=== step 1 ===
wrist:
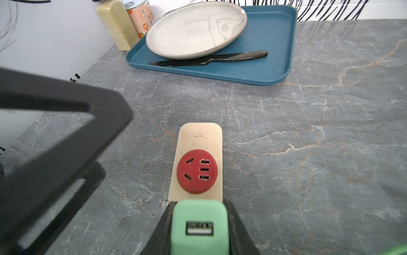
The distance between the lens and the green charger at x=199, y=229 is 3 inches.
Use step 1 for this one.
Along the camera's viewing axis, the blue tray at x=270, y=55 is 9 inches out.
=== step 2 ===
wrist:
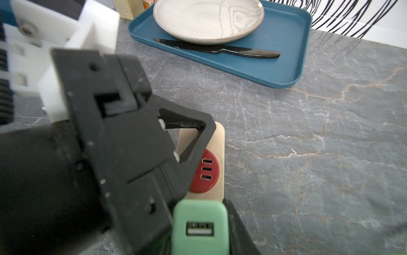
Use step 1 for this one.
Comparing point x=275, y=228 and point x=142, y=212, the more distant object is point x=142, y=212.
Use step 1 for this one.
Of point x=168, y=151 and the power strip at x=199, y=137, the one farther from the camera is point x=168, y=151.
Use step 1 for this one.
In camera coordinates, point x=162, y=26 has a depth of 13 inches.
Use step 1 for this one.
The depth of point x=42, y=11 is 12 inches.
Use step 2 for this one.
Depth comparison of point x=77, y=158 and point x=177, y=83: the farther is point x=177, y=83.
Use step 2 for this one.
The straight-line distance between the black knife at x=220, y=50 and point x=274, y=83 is 4 inches.
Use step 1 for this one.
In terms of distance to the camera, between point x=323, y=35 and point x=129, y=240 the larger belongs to point x=323, y=35.
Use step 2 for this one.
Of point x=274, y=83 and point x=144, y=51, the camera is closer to point x=274, y=83.
